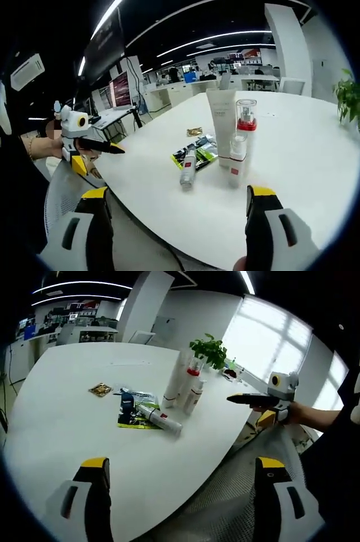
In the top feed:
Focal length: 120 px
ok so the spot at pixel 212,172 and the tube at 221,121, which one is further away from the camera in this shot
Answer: spot at pixel 212,172
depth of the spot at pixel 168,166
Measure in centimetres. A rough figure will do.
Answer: 35
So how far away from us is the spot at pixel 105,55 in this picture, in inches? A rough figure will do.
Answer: 20
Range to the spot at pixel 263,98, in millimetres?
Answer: 664
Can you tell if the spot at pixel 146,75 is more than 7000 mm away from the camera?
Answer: No.
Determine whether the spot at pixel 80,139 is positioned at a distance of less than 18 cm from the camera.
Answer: No.
